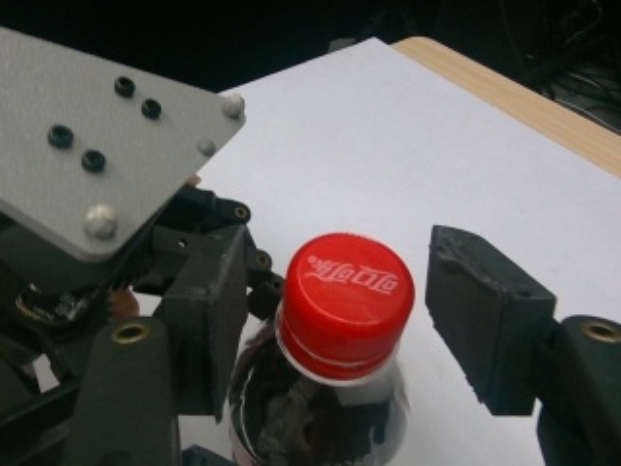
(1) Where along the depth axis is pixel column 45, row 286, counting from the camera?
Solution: approx. 9.0 cm
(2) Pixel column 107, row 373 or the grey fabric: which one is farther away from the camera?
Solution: I can't see the grey fabric here.
